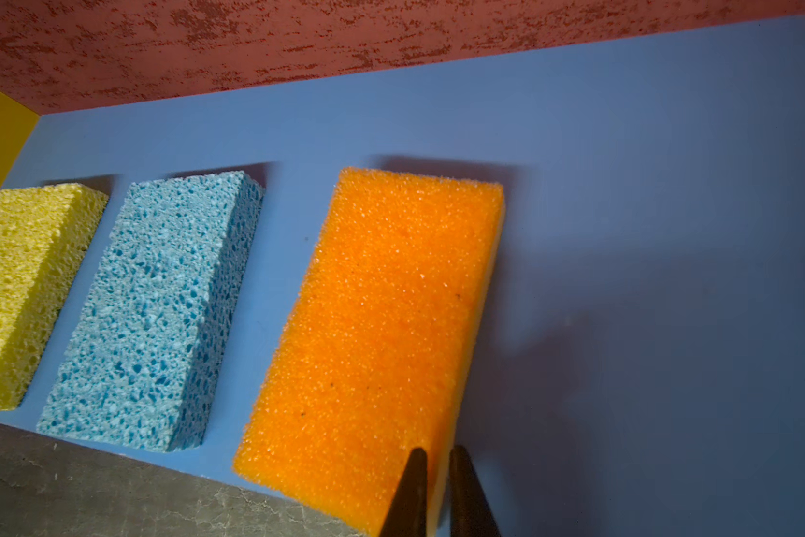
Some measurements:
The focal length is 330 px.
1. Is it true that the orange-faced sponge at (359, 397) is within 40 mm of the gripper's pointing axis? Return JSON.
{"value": true}
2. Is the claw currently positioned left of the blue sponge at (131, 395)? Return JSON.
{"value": false}
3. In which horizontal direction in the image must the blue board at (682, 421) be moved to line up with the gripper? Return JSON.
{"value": "left"}
